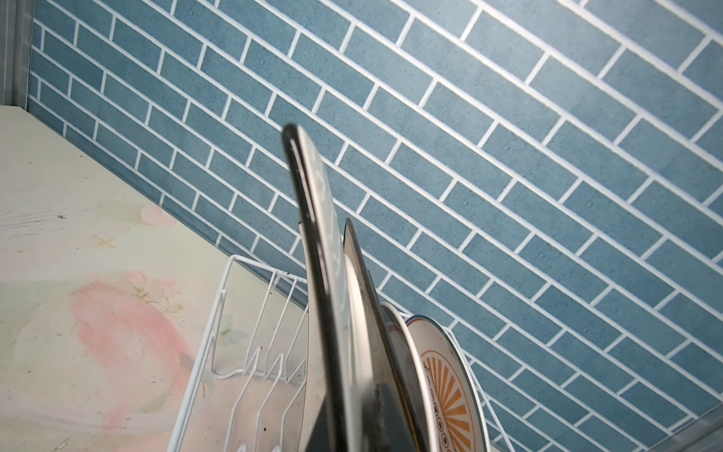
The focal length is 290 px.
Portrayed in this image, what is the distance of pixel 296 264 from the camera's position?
1.617ft

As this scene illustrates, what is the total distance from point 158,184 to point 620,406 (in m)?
0.832

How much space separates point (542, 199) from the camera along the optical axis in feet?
1.276

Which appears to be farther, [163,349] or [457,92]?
[457,92]

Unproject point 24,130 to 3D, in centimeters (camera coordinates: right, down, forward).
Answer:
(-53.8, -14.3, 45.1)

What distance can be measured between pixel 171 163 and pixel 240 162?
0.445ft

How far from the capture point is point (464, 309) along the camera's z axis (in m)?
0.449

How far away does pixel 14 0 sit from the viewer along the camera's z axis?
45.4 cm

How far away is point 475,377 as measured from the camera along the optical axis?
477 mm

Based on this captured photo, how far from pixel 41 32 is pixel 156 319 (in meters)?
0.520

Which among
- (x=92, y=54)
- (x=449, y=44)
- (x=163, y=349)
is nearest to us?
(x=163, y=349)

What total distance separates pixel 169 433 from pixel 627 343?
1.897ft

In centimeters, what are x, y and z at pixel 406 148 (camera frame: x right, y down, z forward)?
(6.3, -10.1, 40.7)

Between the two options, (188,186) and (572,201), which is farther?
(188,186)

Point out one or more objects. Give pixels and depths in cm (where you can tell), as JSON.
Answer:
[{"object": "square black-rimmed white plate", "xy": [321, 269]}, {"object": "orange sunburst", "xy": [448, 388], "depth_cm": 27.8}]

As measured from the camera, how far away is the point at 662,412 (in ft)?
1.409

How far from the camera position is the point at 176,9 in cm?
42.6

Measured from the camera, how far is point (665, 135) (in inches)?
13.65
